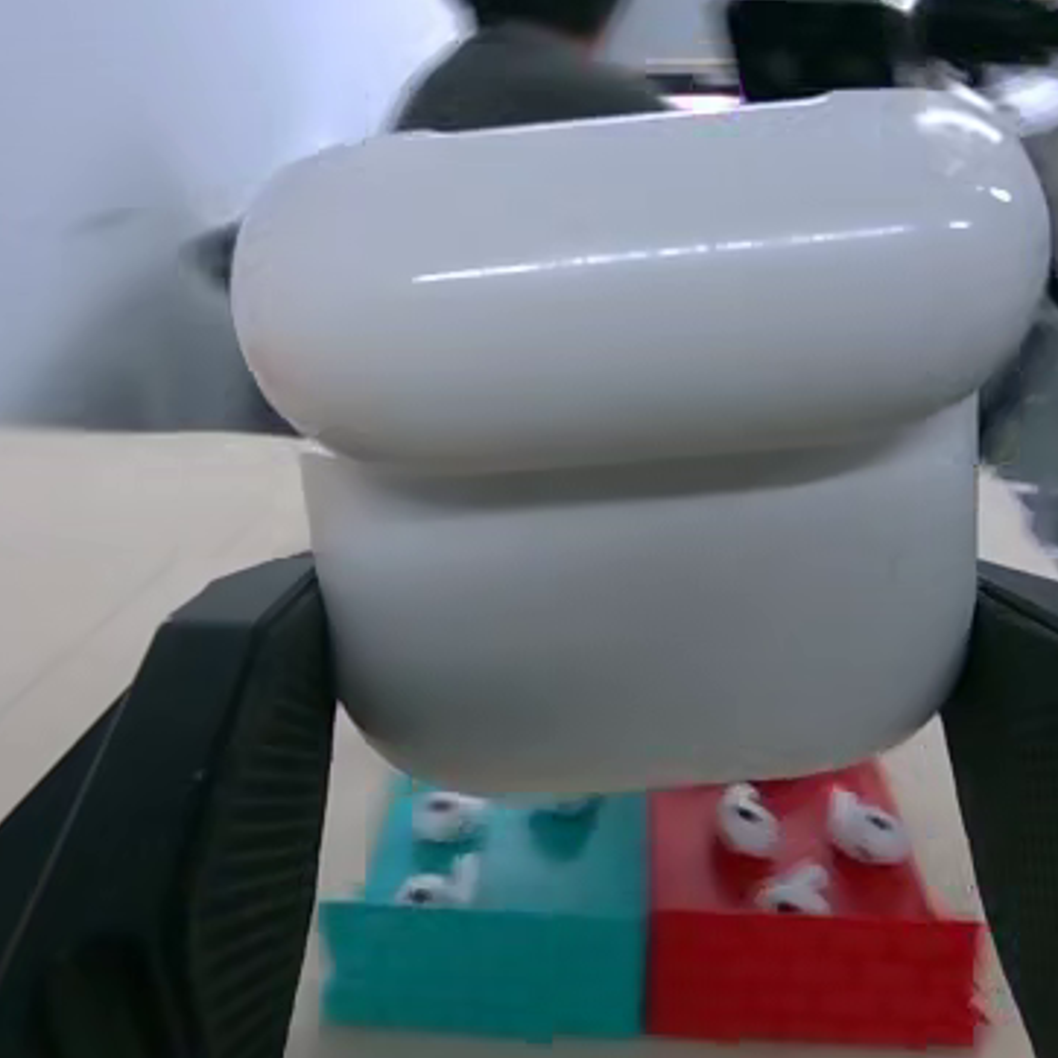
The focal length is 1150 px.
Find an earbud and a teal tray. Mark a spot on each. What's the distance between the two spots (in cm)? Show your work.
Earbud: at (866, 834), depth ≈ 32.4 cm
Teal tray: at (542, 963), depth ≈ 26.7 cm
Difference in the image plane ≈ 9.3 cm
Depth difference = 32.4 - 26.7 = 5.7 cm
Straight-line distance = √(difference in the image plane² + depth difference²) = √(9.3² + 5.7²) = 10.9 cm
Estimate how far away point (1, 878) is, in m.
0.06
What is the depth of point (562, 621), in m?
0.08
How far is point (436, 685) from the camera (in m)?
0.09
